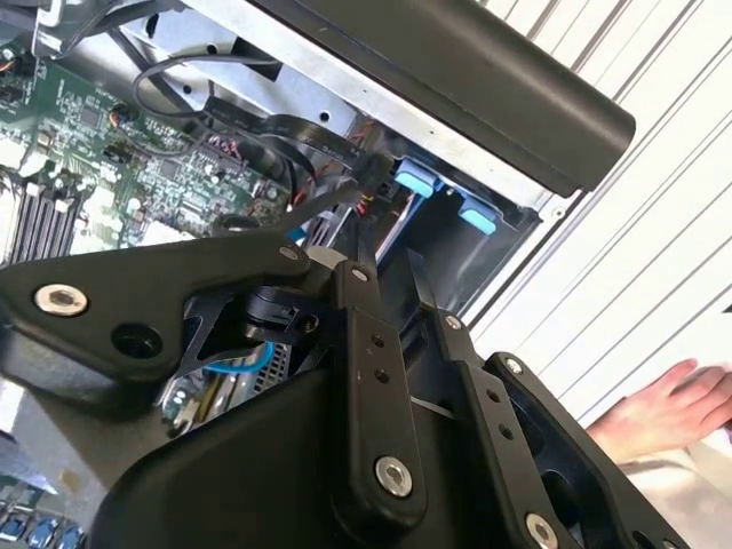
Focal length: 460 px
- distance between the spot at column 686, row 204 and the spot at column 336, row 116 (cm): 29.2
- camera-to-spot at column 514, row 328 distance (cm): 41.1
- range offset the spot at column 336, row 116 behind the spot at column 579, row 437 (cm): 13.2
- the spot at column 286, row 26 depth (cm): 14.9
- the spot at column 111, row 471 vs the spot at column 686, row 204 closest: spot at column 111, row 471
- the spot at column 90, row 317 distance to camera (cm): 6.7
